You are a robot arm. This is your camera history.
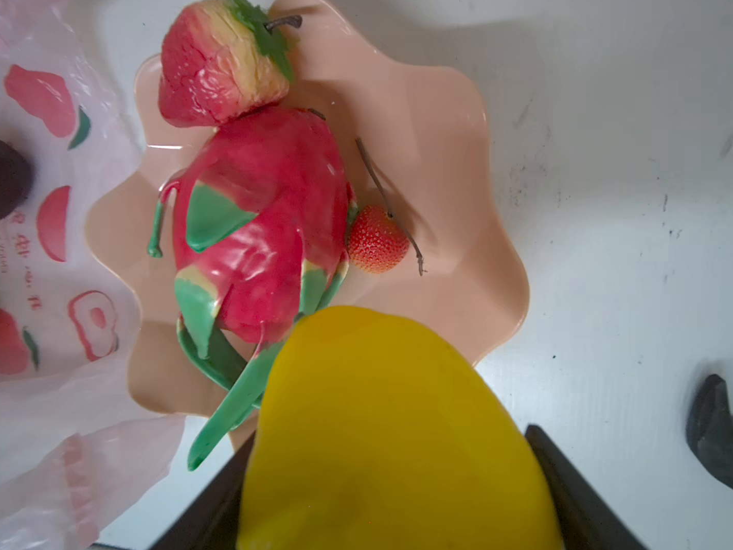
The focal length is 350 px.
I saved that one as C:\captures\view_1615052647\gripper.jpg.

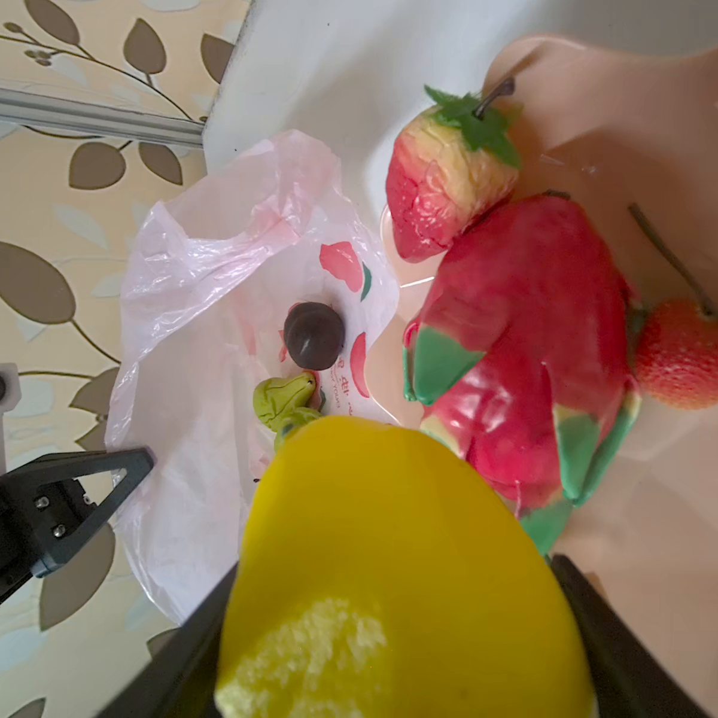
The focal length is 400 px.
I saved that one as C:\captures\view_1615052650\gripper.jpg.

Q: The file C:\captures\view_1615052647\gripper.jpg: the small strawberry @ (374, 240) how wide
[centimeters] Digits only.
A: 3.7
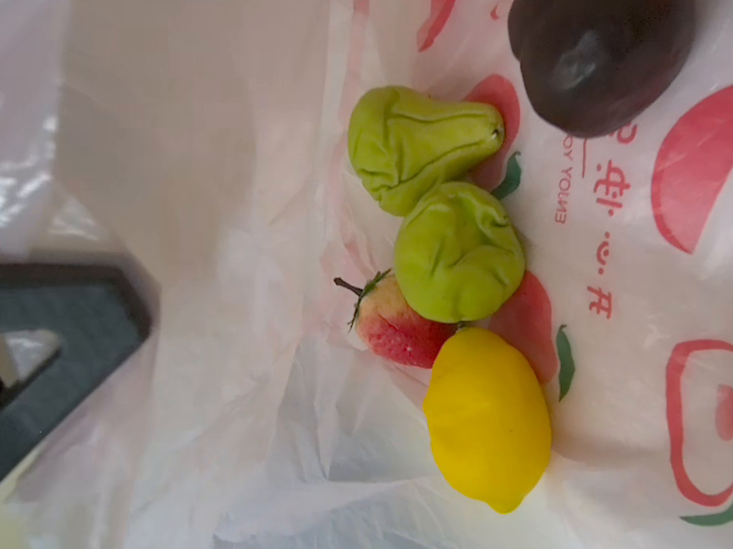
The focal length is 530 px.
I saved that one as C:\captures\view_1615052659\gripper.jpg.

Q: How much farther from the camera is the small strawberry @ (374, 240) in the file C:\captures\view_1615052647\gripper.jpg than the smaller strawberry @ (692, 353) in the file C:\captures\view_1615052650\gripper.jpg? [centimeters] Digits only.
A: 6.3
